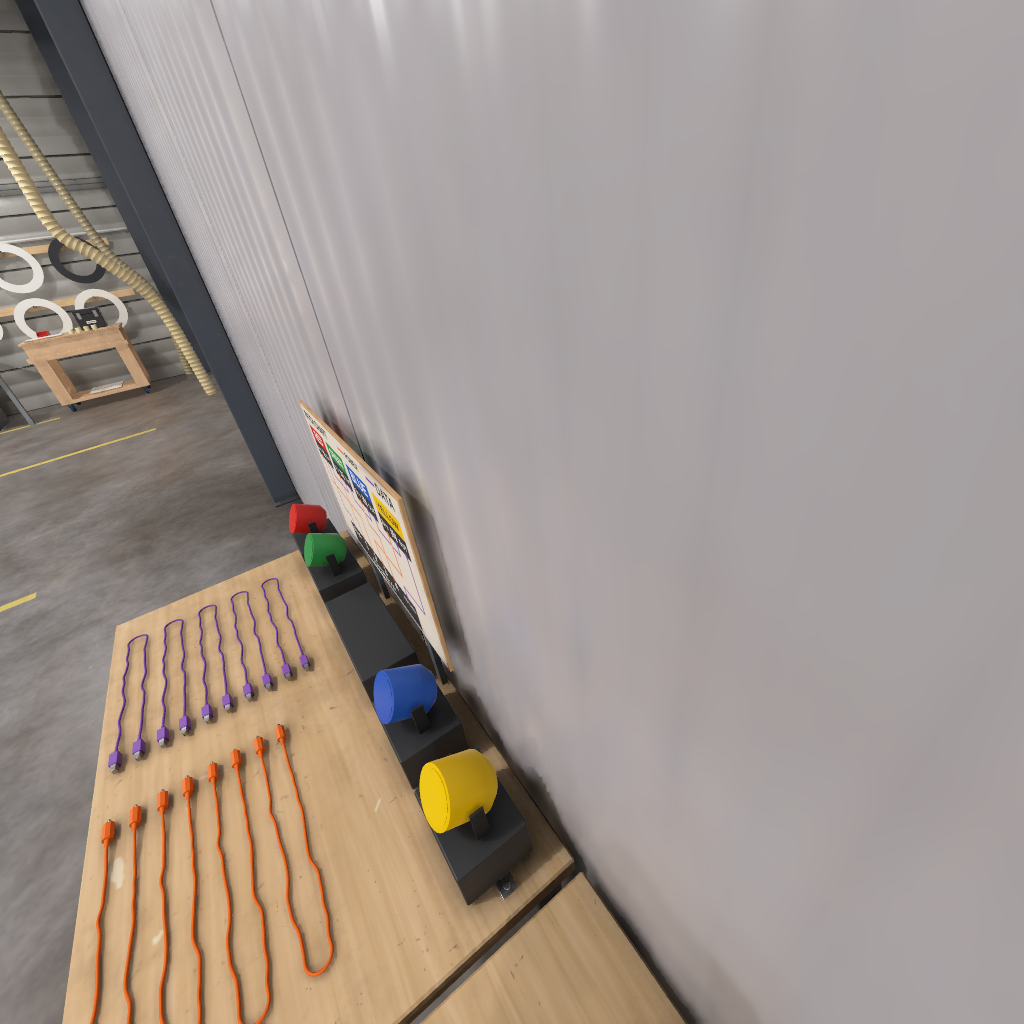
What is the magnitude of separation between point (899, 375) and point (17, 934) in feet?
7.749

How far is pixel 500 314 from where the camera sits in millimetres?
281

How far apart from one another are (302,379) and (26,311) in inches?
346.50

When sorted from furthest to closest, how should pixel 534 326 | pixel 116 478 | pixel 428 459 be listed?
pixel 116 478 → pixel 428 459 → pixel 534 326

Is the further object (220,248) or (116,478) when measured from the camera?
(116,478)

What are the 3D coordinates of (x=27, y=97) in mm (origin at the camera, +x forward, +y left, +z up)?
(5850, 6198, 5302)

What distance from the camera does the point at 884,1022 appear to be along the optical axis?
24.4 centimetres

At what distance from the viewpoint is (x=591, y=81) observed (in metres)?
0.171

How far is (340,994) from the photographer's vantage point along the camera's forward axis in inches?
21.89

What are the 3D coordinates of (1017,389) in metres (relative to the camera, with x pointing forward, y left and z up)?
(0.112, -0.124, 0.030)

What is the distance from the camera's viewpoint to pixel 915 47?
0.103 metres

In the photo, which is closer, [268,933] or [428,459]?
[428,459]

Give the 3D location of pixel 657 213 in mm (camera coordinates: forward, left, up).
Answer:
(172, -55, 112)

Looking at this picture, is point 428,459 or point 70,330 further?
point 70,330

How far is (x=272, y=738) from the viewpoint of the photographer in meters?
0.859

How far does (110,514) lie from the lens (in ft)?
11.899

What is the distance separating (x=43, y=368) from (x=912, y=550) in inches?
357.45

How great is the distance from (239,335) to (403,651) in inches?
76.47

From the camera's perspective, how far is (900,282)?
12.1 cm

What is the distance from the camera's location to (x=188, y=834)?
0.734m

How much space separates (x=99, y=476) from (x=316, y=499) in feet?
12.107

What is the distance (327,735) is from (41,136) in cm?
946.8

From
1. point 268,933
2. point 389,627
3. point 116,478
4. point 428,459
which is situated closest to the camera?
point 428,459
